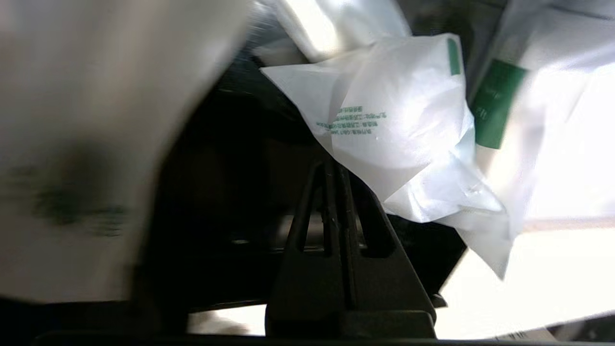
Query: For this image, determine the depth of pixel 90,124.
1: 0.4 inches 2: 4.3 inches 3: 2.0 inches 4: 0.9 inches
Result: 2
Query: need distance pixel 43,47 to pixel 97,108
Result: 0.9 inches
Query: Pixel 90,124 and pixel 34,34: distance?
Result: 1.2 inches
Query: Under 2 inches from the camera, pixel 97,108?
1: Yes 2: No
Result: 2
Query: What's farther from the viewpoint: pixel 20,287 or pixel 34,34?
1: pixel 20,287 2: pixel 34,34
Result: 1
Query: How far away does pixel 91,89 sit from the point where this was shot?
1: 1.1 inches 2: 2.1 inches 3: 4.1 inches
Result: 3
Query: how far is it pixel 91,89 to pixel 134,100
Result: 0.5 inches
